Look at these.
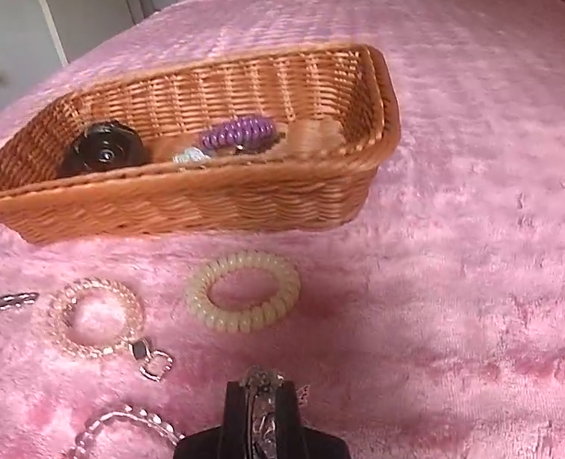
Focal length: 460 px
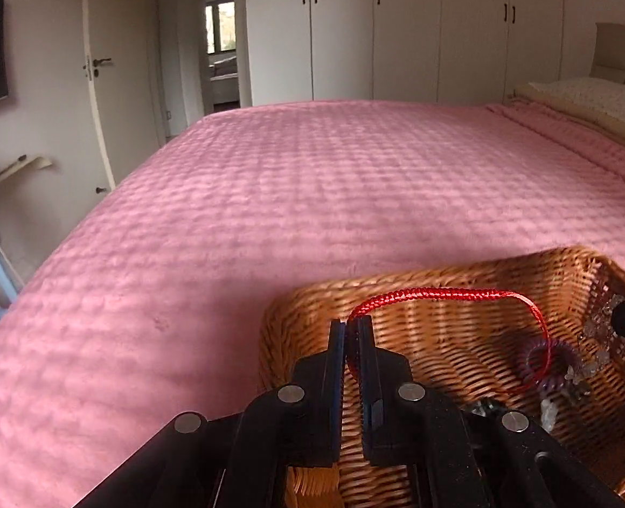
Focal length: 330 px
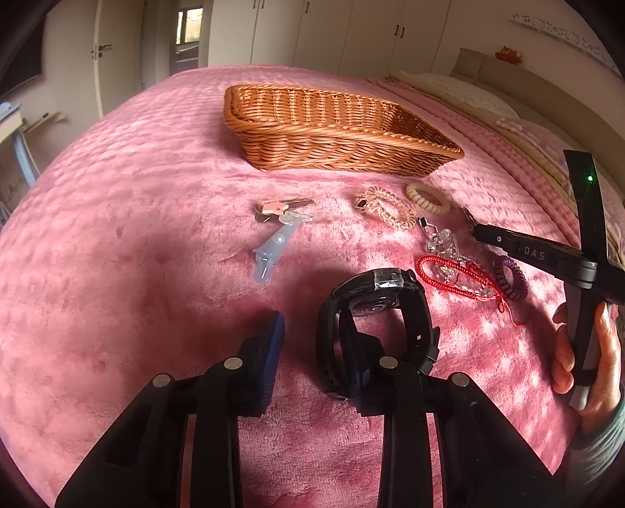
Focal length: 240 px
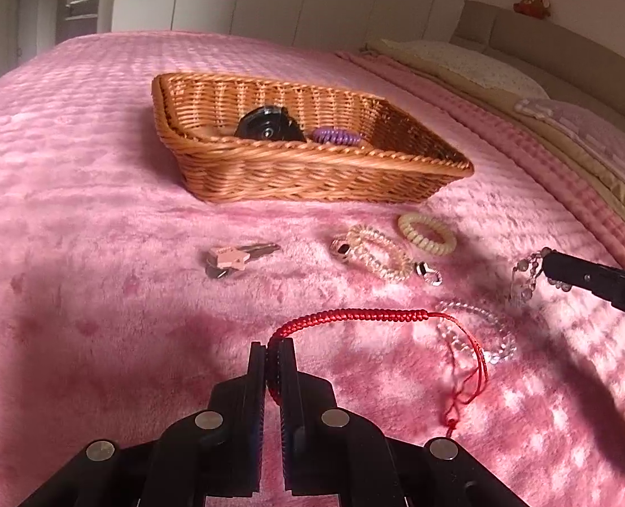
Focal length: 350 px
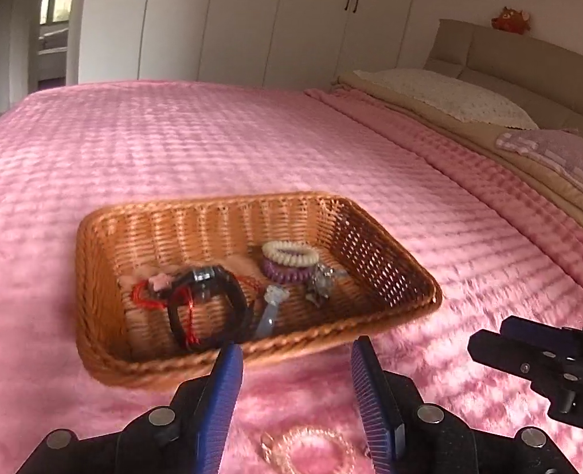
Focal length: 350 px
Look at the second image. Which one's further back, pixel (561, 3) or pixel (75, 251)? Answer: pixel (561, 3)
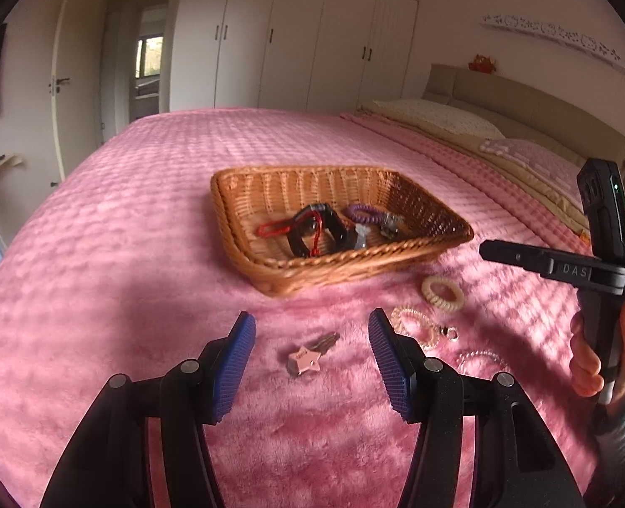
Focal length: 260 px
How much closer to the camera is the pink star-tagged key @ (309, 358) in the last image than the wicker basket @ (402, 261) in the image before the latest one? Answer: 152 mm
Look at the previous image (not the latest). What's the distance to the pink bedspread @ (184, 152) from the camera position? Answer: ~585 mm
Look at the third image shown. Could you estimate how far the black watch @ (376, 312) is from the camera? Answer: ~136 mm
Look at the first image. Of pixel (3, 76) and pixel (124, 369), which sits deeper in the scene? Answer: pixel (3, 76)
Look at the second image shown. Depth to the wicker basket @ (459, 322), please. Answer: ~223 mm
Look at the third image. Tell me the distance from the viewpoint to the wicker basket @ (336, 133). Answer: ~182 mm
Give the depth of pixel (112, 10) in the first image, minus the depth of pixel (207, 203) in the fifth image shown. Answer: 2161 mm
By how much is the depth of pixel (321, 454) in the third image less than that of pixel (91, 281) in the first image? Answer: 172 mm
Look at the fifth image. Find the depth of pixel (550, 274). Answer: ~503 mm
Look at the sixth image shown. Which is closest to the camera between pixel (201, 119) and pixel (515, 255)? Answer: pixel (515, 255)
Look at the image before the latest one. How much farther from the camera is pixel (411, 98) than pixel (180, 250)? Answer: ~868 mm
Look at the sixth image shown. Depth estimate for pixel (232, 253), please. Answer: ~177 mm
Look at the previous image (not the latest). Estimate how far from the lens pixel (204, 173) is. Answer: ~528 mm
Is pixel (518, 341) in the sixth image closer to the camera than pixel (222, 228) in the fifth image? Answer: yes
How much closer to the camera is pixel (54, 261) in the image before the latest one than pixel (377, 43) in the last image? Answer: 1382 mm
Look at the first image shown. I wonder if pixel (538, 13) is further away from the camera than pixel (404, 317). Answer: yes
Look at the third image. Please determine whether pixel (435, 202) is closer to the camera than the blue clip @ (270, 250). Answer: no
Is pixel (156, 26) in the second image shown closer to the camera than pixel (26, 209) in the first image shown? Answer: no
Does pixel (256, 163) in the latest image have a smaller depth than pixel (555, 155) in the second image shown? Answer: yes
